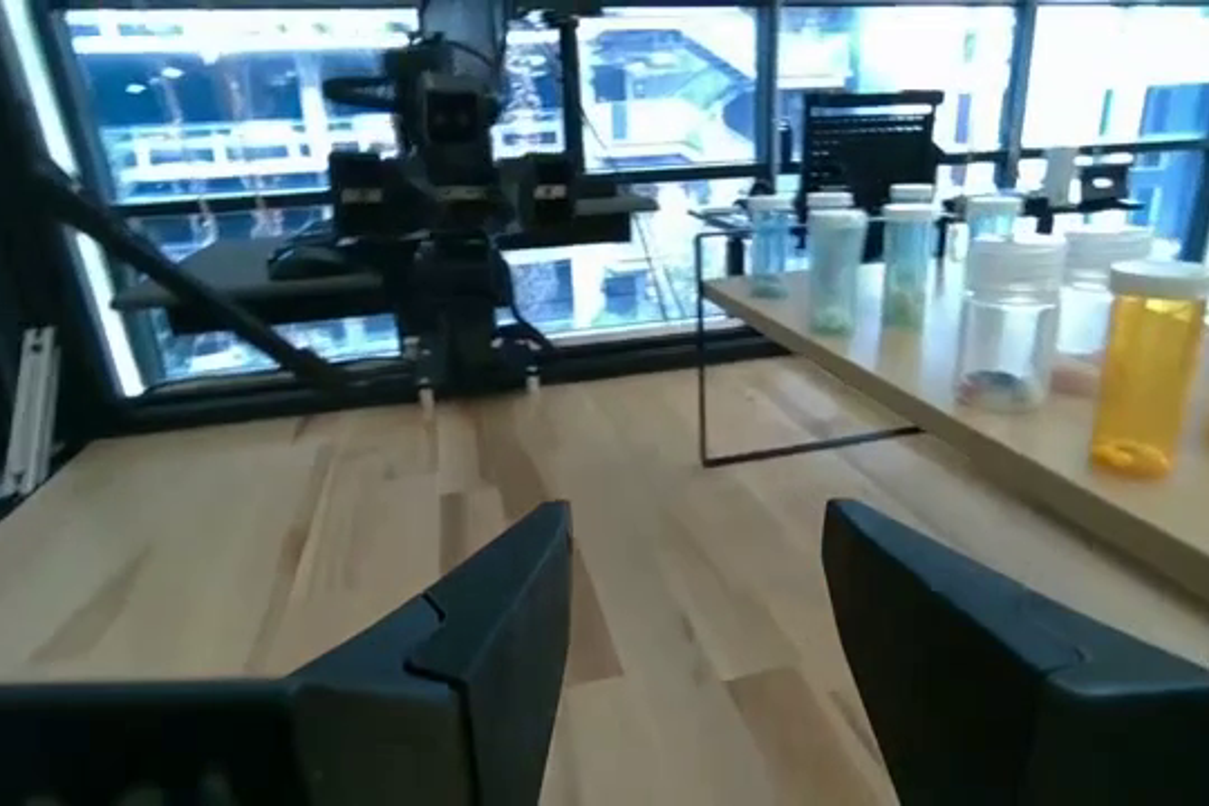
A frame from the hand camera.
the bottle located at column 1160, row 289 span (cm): 6.3
